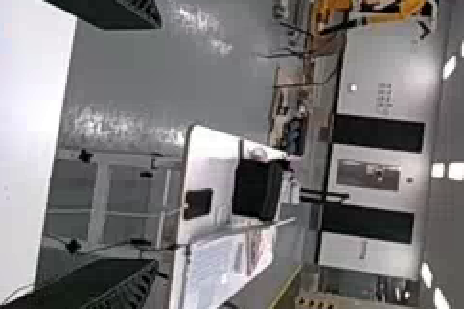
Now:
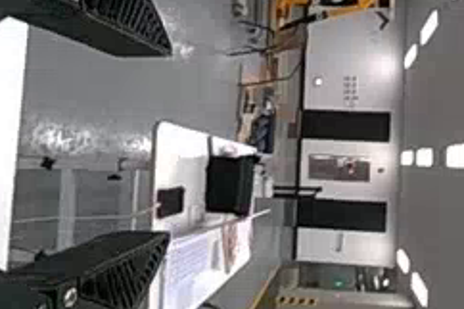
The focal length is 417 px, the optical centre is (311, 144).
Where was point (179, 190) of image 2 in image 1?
[207, 192]
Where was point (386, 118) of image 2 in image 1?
[420, 127]
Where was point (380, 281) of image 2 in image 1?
[402, 292]
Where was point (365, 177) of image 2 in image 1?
[394, 186]
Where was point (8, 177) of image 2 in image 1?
[45, 177]
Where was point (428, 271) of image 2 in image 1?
[451, 288]
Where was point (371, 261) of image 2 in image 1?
[393, 272]
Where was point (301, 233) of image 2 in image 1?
[326, 237]
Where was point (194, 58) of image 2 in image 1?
[232, 57]
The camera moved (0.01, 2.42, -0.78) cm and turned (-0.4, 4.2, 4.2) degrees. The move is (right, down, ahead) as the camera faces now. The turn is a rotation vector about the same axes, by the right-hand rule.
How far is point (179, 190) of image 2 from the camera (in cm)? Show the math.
Match in image 1: (207, 192)
Lens distortion: small
Without the rotation = (207, 192) rotated by (0.4, -4.2, -4.2) degrees = (178, 199)
Shift in y = 199 − 190 = 9 px, too small to triangulate
Depth by eye ≈ 120.5 cm
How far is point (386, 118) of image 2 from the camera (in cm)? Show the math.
Match in image 1: (420, 127)
Lens distortion: small
Without the rotation = (420, 127) rotated by (0.4, -4.2, -4.2) degrees = (386, 118)
Shift in x = 386 − 386 = 0 px, too small to triangulate
Depth by eye ≈ 821.4 cm
